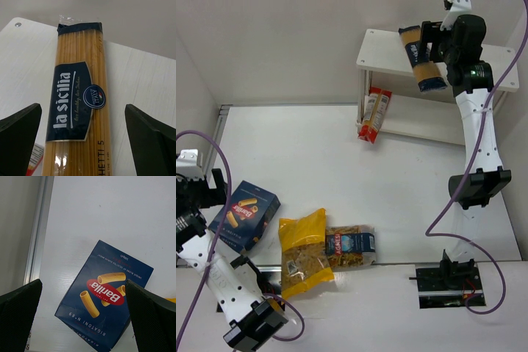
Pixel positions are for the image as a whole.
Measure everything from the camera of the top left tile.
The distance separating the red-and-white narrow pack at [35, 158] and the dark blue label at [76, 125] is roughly 31.8 cm.
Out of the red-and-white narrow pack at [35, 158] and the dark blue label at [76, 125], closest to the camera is the dark blue label.
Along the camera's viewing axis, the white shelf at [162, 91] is 24.3 cm out.
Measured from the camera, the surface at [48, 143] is 18.9 cm away.
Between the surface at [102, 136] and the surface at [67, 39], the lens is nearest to the surface at [102, 136].
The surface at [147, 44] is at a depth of 34.4 cm.
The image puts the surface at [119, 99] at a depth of 23.8 cm.
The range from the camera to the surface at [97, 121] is 18.9 cm.
